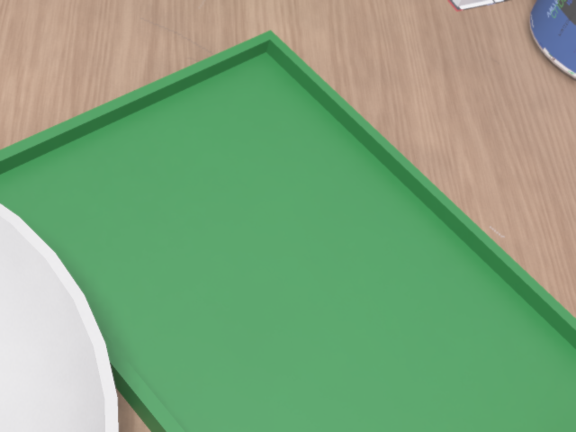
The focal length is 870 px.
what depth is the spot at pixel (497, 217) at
0.339 m
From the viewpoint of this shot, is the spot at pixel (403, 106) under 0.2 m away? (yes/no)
no
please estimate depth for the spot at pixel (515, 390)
0.290 m
